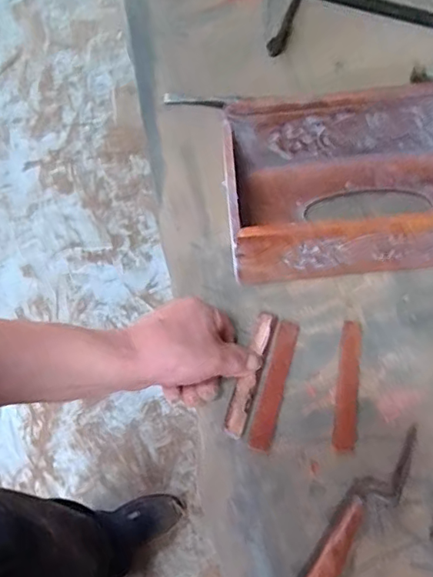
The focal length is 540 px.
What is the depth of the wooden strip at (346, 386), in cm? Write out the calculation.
Opposite edges: (350, 320), (343, 453)
True size ≈ 11.7 cm
Size in pixels = √((350 − 343)² + (453 − 320)²) = 133 px
Depth = focal length × true size ÷ size in pixels = 540 × 11.7 ÷ 133 = 47.5 cm
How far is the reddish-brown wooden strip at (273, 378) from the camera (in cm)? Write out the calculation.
Opposite edges: (289, 321), (257, 450)
True size ≈ 11.7 cm
Size in pixels = √((289 − 257)² + (450 − 321)²) = 133 px
Depth = focal length × true size ÷ size in pixels = 540 × 11.7 ÷ 133 = 47.5 cm
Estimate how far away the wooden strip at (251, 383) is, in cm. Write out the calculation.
Opposite edges: (269, 313), (230, 435)
True size ≈ 11.4 cm
Size in pixels = √((269 − 230)² + (435 − 313)²) = 128 px
Depth = focal length × true size ÷ size in pixels = 540 × 11.4 ÷ 128 = 48.1 cm
